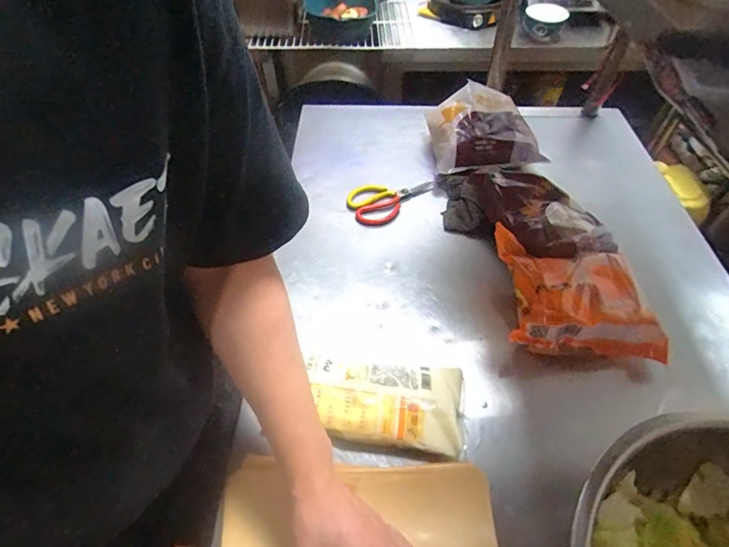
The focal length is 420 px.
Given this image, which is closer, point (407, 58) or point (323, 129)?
point (323, 129)

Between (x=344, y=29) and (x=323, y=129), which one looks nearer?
(x=323, y=129)

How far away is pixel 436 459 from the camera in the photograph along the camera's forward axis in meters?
0.520

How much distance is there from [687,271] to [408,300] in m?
0.570

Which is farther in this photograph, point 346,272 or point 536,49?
point 536,49

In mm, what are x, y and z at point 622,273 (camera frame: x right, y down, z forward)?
(390, 1, 632)

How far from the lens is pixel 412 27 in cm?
152.4

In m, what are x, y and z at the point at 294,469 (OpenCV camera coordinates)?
(-0.069, 0.194, 0.414)

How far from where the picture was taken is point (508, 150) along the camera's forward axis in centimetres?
85.5

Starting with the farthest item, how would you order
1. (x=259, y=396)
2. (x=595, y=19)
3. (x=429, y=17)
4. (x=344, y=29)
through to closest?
1. (x=429, y=17)
2. (x=344, y=29)
3. (x=595, y=19)
4. (x=259, y=396)

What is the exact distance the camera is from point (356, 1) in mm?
1400

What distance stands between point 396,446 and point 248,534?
0.197m

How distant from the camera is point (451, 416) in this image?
541 mm

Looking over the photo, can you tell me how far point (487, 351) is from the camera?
644mm

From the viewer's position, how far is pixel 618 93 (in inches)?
42.99

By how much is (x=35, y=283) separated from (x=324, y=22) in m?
1.466

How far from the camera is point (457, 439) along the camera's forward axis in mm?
530

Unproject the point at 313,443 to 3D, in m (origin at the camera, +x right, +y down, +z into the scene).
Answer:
(-0.052, 0.174, 0.427)

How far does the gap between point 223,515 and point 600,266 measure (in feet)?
2.046

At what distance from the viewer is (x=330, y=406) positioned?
0.548 m

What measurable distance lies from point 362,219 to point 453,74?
880mm

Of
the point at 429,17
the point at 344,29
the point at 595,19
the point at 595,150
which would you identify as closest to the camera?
the point at 595,150

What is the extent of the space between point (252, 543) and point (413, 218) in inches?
23.03
